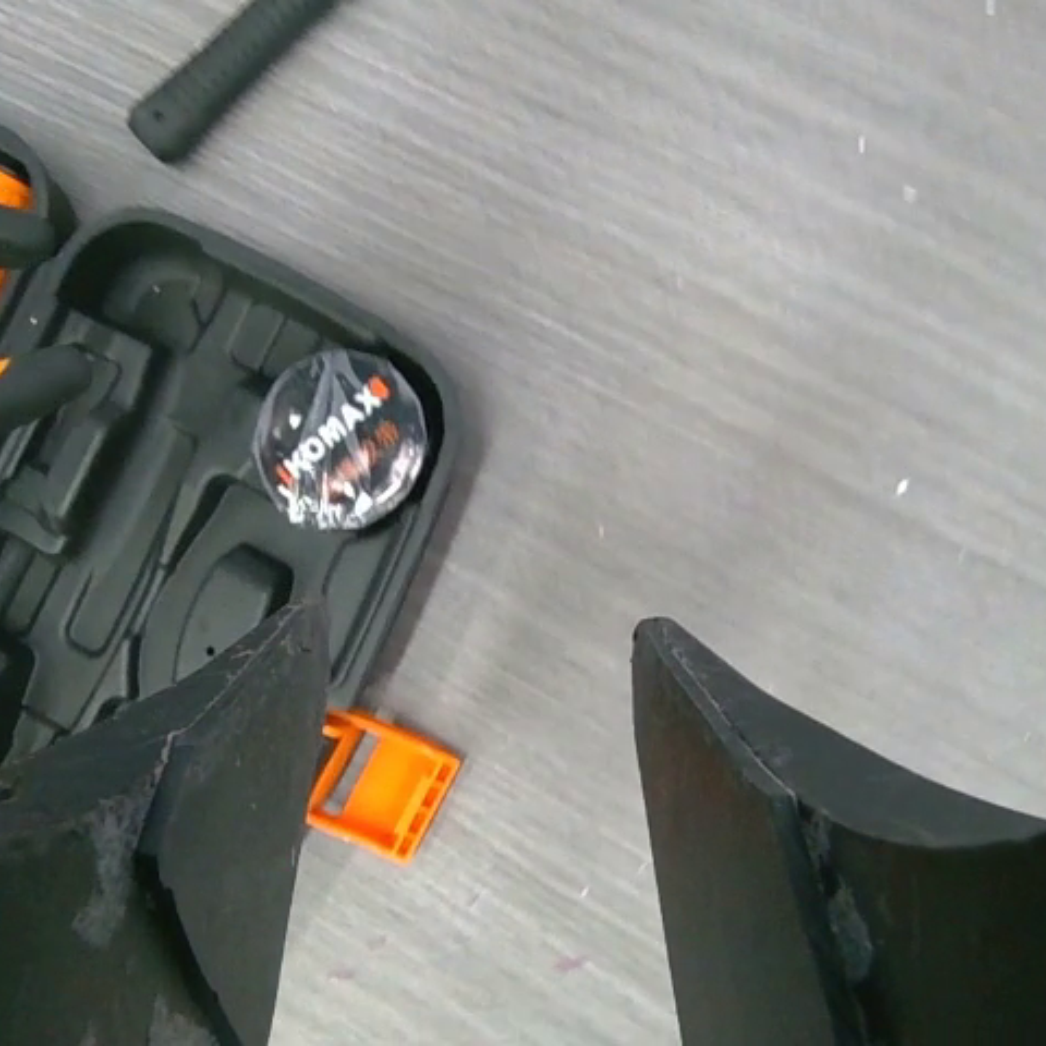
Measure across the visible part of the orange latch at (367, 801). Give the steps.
Actual size ~ 3.9 cm
Opposite edges: (351, 843), (398, 728)
Size in the image = sqrt((398 - 351)**2 + (843 - 728)**2) = 124 px
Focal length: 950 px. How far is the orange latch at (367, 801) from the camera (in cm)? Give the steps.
Depth = focal length * actual size / size in the image = 950 * 3.9 / 124 = 29.9 cm
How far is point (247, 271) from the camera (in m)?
0.281
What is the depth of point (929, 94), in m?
0.291
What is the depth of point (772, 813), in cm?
7.3
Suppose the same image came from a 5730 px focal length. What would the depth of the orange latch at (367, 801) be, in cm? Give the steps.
Depth = focal length * actual size / size in the image = 5730 * 3.9 / 124 = 180.2 cm
